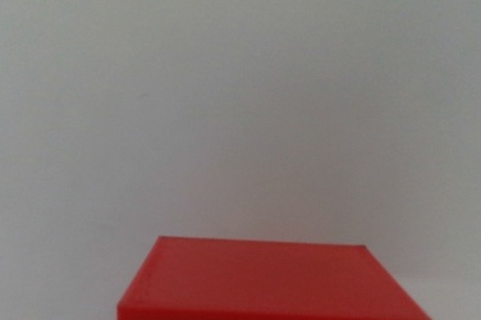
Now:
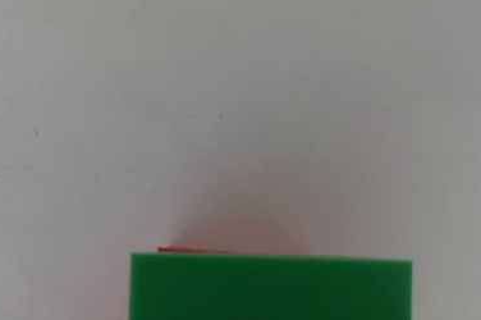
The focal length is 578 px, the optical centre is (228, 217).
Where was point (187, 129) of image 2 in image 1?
[104, 116]
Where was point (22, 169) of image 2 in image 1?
out of view
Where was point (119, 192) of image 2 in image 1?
[29, 190]
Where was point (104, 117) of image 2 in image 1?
[4, 100]
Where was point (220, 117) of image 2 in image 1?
[145, 99]
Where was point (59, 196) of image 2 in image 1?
out of view
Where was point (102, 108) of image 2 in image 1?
[2, 89]
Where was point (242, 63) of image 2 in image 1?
[174, 26]
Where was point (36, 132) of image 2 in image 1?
out of view
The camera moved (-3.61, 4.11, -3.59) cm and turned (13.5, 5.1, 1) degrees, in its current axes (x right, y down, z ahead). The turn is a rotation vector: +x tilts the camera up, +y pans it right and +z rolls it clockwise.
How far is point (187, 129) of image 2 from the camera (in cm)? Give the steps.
In image 1: (104, 116)
Lens distortion: small
With the camera's turn undone = (104, 116) rotated by (-13.5, -5.1, -1) degrees = (50, 255)
Parallax in x = 50 - 187 = -137 px
Pixels from centre = 50 - 228 = -178 px
Depth = (focal length * move right - pixels from centre * move ahead) / parallax = (578 * (-3.61) - (-178) * (-3.59)) / (-137) = (-2086.58 - 639.02) / (-137) = -2725.6 / (-137) = 19.9 cm
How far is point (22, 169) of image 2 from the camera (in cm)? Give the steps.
In image 1: out of view, so can't triangulate
Estimated depth ≈ 20.0 cm
